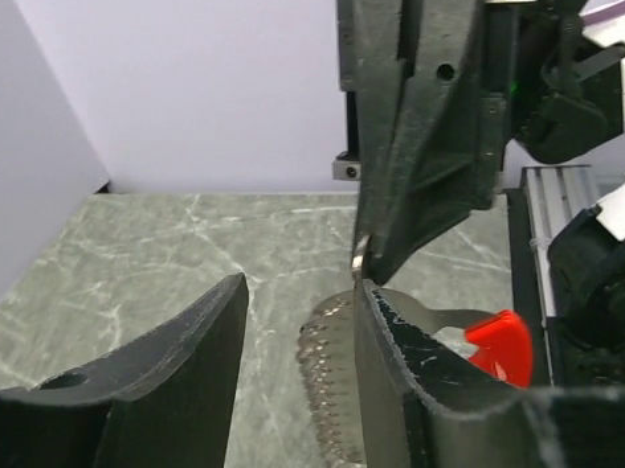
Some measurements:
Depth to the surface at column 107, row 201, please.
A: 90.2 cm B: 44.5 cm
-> A
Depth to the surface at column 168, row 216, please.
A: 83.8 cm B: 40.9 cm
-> A
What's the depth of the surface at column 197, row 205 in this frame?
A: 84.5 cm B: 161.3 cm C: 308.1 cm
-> A
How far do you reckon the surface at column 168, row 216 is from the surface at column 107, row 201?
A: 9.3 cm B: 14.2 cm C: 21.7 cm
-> B
